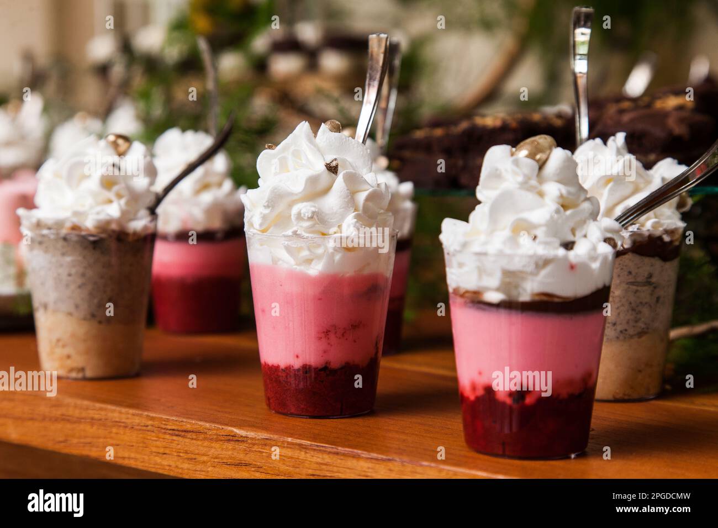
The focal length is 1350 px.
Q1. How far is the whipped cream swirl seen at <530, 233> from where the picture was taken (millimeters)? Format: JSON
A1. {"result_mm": 506}

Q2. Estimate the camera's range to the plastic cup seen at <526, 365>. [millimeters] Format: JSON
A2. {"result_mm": 504}

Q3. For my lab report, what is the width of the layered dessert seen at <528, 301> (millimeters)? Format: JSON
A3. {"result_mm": 57}

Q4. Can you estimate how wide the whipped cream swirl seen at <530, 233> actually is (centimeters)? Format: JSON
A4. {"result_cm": 6.7}

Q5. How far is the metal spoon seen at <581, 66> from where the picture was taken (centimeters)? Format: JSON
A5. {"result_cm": 62.9}

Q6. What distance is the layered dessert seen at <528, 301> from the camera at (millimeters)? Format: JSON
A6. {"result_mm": 499}

